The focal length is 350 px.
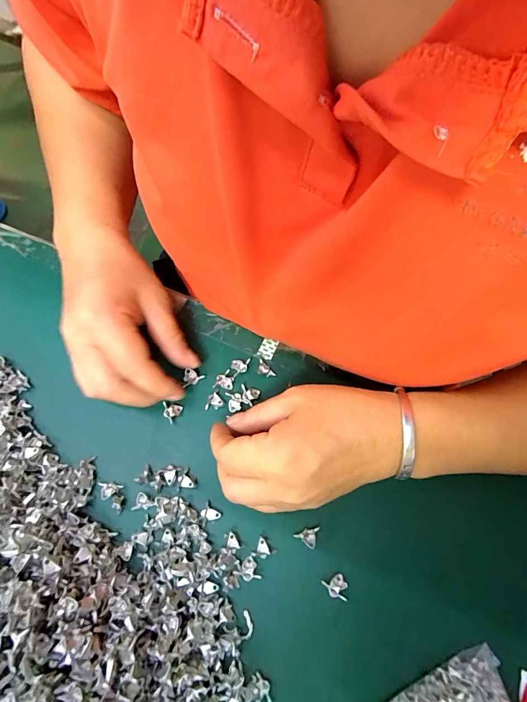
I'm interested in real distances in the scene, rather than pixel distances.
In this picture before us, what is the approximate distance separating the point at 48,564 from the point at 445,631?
10.11 inches

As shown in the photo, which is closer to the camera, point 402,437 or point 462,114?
point 462,114

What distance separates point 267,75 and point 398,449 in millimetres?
179

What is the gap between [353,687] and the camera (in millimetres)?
210

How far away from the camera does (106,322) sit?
0.219 metres

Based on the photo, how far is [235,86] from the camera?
14.7 cm

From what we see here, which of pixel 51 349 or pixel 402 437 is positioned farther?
pixel 51 349

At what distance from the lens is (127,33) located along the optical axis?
156 millimetres

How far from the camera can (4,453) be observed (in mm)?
242

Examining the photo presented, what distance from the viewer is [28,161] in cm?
133.9

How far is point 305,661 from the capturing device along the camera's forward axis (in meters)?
0.215

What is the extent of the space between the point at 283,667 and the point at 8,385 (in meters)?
0.277

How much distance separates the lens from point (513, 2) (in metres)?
0.093

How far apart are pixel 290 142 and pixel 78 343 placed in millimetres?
168

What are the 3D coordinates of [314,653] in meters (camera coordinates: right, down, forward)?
(0.033, 0.195, 0.216)

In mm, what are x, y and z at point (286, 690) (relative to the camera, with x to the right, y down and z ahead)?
(15, 214, 209)

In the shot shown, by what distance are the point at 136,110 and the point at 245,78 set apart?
0.075 meters

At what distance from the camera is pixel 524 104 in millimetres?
98

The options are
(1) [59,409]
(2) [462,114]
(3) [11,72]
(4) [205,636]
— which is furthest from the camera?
(3) [11,72]

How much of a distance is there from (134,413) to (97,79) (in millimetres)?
226

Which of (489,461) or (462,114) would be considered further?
(489,461)

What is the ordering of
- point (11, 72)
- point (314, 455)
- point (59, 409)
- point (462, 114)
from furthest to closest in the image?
point (11, 72)
point (59, 409)
point (314, 455)
point (462, 114)

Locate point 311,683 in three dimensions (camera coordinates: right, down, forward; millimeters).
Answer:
(31, 210, 211)
